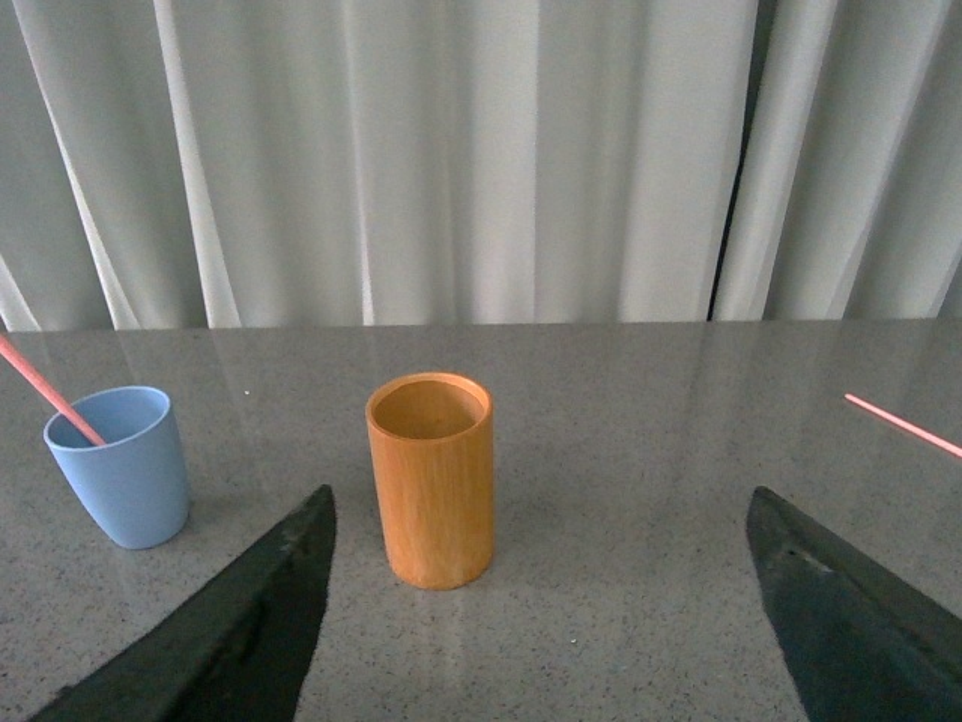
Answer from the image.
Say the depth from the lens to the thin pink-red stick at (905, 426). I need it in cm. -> 56.8 cm.
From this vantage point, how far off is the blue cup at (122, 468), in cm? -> 39.1 cm.
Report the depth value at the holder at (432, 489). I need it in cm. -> 35.9 cm.
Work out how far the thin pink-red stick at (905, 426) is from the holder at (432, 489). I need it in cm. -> 48.4 cm.
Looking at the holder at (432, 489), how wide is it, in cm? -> 7.6 cm.
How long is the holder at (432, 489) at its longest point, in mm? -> 147 mm.
